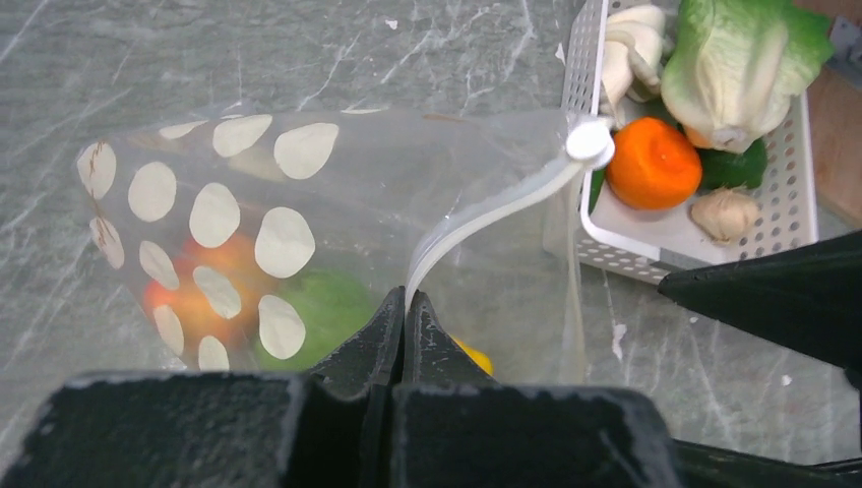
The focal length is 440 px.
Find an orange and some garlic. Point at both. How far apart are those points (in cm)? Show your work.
Orange: pixel (654, 173), depth ≈ 37.1 cm
Garlic: pixel (726, 212), depth ≈ 39.4 cm
Gap in the image plane ≈ 8.4 cm
Depth gap = 39.4 - 37.1 = 2.3 cm
Straight-line distance = sqrt(gap in the image plane^2 + depth gap^2) = sqrt(8.4^2 + 2.3^2) = 8.7 cm
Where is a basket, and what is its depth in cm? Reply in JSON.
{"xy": [626, 244], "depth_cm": 31.1}
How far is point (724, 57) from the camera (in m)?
0.34
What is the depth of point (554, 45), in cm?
46.0
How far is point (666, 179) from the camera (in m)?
0.37
